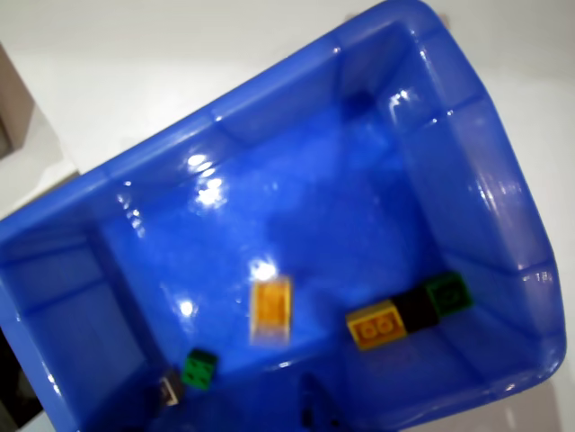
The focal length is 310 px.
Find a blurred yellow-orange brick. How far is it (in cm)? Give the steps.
Position in the image: (270, 310)
Endpoints: (271, 280), (271, 340)
Apparent size = 340 − 280 = 60 px
Physical size ≈ 4.0 cm
Depth = focal length × physical size / apparent size = 310 × 4.0 / 60 = 20.7 cm
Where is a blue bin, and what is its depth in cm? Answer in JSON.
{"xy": [485, 198], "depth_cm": 11.1}
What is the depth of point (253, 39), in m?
0.18
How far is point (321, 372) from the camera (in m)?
0.18
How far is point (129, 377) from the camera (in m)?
0.19
